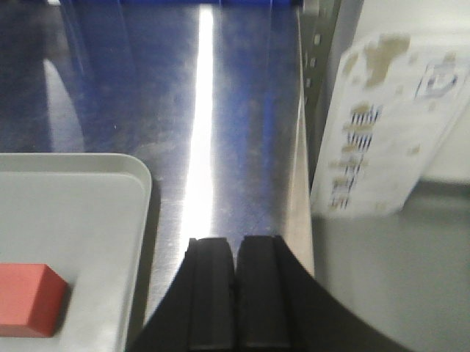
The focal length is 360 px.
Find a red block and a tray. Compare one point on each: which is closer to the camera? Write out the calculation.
Red block: at (31, 289), depth ≈ 21.5 cm
Tray: at (74, 209), depth ≈ 28.7 cm
Comparison: 21.5 < 28.7
Closer: red block
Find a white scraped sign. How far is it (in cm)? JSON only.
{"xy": [402, 91], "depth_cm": 81.1}
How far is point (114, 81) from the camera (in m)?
0.39
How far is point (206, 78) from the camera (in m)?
0.39
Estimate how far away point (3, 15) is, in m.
0.48
